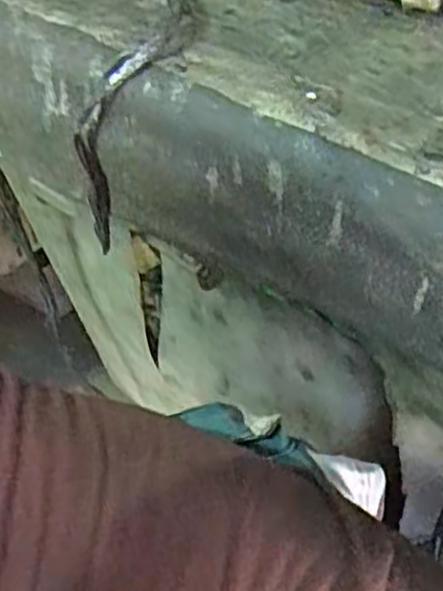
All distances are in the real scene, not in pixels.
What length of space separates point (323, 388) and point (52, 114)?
268mm

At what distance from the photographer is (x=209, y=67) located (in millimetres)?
404

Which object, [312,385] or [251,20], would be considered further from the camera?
[312,385]

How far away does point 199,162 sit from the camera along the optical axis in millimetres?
400

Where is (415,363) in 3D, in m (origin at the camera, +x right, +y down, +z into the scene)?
(0.102, 0.036, 0.369)

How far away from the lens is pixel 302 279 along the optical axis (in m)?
0.401

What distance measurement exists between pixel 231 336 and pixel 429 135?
10.30 inches

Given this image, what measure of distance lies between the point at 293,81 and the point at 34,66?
165mm

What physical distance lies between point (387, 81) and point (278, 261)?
0.377ft

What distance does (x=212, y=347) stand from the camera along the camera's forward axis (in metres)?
0.599

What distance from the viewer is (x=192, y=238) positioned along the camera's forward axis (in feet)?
1.468

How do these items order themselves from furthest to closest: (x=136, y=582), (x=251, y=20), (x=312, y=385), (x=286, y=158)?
(x=312, y=385) > (x=251, y=20) > (x=286, y=158) > (x=136, y=582)

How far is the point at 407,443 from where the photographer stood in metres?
0.409

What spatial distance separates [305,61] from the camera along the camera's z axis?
397mm

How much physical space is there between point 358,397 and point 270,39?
25.8 centimetres

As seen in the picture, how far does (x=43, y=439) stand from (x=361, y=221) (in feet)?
0.590

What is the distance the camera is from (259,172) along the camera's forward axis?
378 millimetres

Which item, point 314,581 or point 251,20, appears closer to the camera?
point 314,581

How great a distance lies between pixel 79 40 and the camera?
1.440 ft

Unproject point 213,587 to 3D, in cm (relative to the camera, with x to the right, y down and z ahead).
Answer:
(-0.2, 10.3, 25.3)

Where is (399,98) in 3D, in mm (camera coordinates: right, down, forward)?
(94, -104, 376)

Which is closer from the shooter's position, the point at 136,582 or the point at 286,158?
the point at 136,582

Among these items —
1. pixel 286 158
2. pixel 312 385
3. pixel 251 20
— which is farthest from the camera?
pixel 312 385
